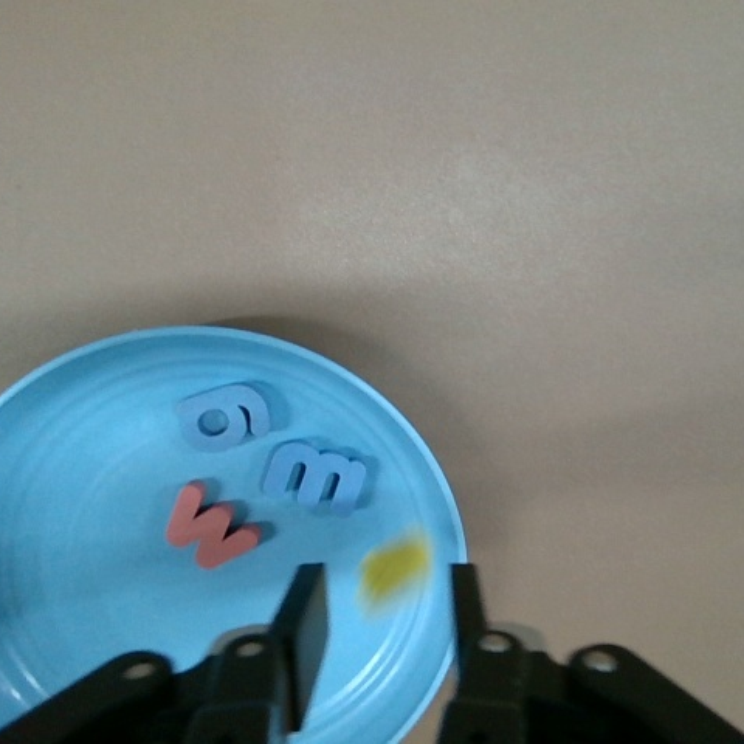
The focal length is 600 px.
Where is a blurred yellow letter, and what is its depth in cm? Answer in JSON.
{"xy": [397, 566], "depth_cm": 24.6}
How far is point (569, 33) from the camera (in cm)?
23.0
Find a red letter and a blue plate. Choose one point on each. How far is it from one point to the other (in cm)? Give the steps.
Red letter: at (208, 527), depth ≈ 23.1 cm
Blue plate: at (51, 622), depth ≈ 23.3 cm
Difference across the image ≈ 7.4 cm
Depth difference = 23.3 − 23.1 = 0.2 cm
Total distance = √(difference across the image² + depth difference²) = √(7.4² + 0.2²) = 7.4 cm
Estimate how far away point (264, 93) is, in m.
0.221
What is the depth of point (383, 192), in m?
0.231
